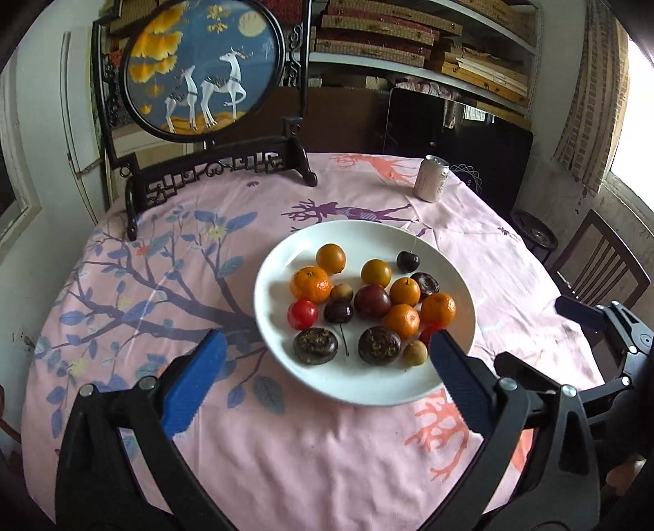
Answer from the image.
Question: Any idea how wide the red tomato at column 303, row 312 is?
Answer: ~3 centimeters

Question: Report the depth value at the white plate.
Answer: ~22 centimeters

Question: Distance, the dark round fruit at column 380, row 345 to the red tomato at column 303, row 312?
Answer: ~8 centimeters

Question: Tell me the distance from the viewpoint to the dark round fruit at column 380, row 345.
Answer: ~22 centimeters

